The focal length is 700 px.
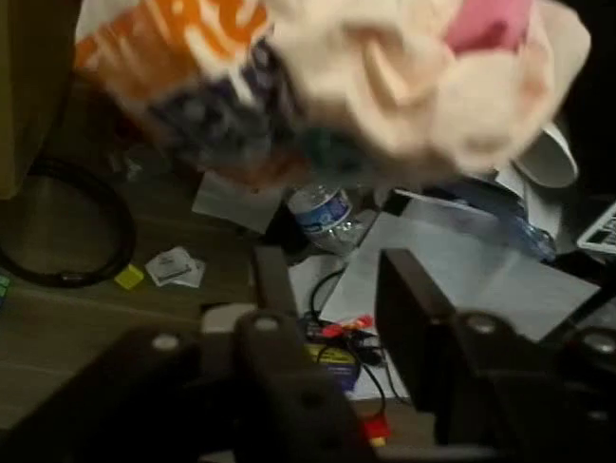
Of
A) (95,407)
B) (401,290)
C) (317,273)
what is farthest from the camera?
(317,273)

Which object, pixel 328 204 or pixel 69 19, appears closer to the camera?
pixel 69 19

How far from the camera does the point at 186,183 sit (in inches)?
34.59

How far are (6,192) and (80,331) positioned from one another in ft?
1.677

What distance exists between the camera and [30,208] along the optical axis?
889mm

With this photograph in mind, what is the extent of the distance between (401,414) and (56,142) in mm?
700

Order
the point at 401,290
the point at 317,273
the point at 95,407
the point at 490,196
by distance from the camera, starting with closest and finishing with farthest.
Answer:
the point at 95,407
the point at 401,290
the point at 490,196
the point at 317,273

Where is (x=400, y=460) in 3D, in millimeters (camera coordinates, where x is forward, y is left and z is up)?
(100, -12, -31)

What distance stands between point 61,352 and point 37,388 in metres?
0.102

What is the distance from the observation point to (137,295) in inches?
38.90

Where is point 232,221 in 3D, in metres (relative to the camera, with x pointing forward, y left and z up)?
(0.917, 0.101, 0.014)

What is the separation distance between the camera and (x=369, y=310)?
1.030 meters

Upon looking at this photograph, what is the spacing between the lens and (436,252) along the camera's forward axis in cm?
96.6

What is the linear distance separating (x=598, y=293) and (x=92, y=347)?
73.5 centimetres

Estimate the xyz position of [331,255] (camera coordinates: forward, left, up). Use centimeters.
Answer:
(96.5, -3.0, -3.2)

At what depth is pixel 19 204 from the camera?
0.885 metres

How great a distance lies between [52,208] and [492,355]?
85.3 centimetres

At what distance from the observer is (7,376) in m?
1.081

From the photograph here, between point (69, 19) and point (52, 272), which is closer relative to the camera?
point (69, 19)

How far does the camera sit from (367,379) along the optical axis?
111.9 cm

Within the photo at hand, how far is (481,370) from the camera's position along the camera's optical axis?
0.114 metres

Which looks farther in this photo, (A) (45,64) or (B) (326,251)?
(B) (326,251)

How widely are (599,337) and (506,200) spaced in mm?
741
